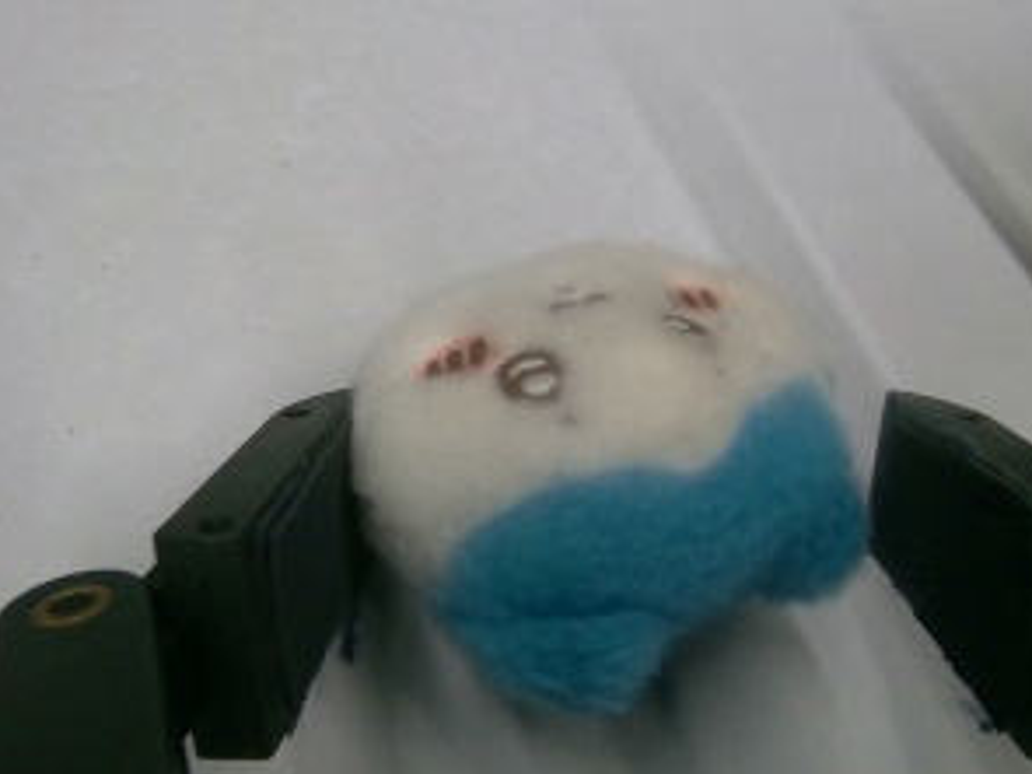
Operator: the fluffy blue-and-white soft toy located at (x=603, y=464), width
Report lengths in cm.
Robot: 5.2 centimetres
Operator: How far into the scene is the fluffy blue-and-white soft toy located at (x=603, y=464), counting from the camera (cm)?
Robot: 9.0 centimetres
